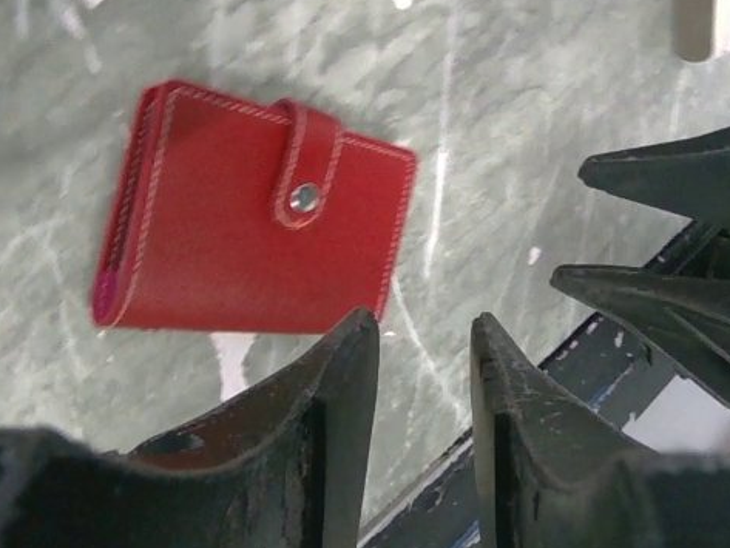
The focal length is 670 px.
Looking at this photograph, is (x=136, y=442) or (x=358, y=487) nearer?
(x=358, y=487)

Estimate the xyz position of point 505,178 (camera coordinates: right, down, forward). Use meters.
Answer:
(0.070, -0.047, 0.322)

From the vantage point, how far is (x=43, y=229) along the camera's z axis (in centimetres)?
20.1

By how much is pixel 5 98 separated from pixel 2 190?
2.5 cm

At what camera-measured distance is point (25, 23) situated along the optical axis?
182 millimetres

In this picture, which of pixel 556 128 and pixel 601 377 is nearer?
pixel 556 128

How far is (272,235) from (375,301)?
0.06m

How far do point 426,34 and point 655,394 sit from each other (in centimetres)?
36.7

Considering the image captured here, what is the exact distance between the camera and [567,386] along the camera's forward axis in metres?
0.42

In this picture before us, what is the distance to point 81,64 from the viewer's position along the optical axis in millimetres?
193

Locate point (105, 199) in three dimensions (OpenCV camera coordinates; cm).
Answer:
(-7.6, -2.2, 20.9)

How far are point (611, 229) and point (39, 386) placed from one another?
12.56 inches

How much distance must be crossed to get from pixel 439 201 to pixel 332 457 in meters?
0.22

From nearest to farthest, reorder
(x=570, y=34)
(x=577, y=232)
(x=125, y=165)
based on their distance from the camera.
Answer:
(x=125, y=165)
(x=570, y=34)
(x=577, y=232)

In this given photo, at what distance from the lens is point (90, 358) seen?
221mm

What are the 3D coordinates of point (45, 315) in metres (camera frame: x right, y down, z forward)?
(-0.092, 0.012, 0.209)

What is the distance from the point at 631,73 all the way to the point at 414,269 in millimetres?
187

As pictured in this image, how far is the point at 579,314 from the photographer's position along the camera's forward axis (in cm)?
40.4

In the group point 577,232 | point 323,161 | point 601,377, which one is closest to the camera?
point 323,161

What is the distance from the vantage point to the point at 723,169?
20.0 centimetres

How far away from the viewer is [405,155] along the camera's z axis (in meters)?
0.26

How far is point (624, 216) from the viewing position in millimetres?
406

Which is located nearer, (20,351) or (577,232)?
(20,351)
